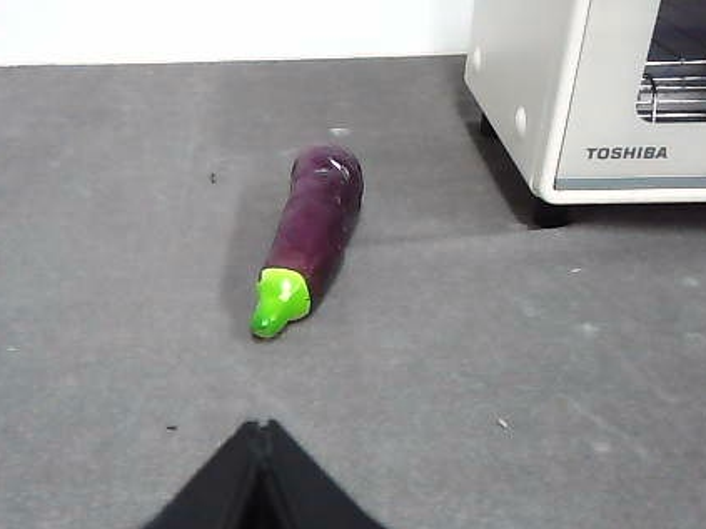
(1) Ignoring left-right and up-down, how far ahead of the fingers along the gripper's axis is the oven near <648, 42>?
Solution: 11 in ahead.
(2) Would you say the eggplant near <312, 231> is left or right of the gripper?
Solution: Going by the photo, right.
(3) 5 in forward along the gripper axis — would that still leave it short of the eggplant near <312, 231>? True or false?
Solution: True.
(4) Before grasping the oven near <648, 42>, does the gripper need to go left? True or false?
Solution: False.
